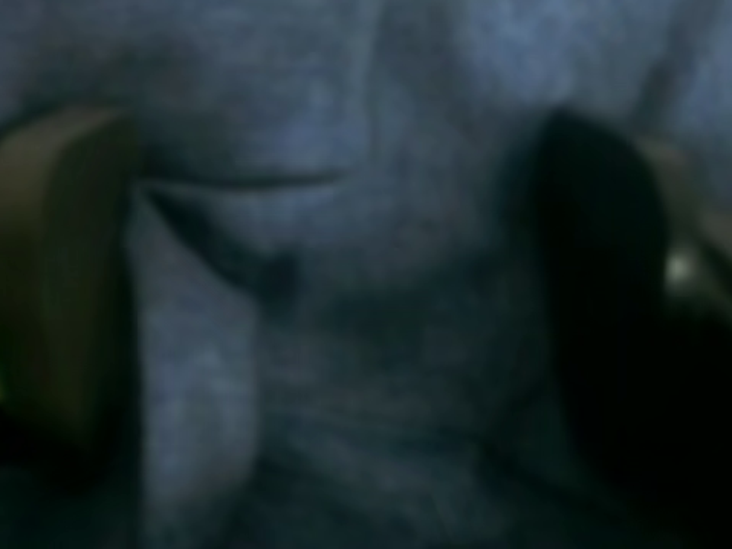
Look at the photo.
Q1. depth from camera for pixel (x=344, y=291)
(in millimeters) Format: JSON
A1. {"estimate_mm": 109}

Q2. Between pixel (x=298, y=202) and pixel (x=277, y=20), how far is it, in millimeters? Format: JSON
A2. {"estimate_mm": 23}

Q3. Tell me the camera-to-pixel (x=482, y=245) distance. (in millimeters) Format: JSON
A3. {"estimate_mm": 108}

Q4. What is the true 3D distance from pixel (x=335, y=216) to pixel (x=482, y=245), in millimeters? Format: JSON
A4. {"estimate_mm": 19}

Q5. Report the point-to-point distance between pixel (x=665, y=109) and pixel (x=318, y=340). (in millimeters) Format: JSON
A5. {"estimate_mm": 52}

